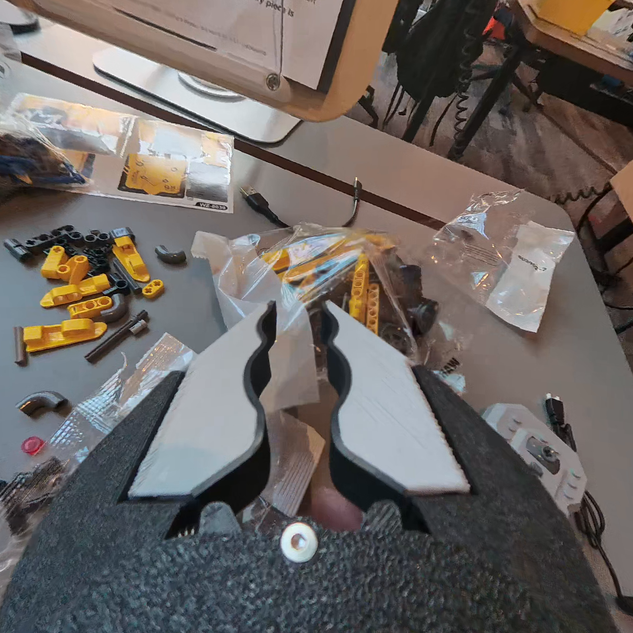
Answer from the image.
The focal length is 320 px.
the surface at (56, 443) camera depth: 5.9 inches.
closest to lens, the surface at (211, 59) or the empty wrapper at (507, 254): The surface at (211, 59).
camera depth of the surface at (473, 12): 48.0 inches.
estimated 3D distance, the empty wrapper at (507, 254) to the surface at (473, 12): 54.3 inches.
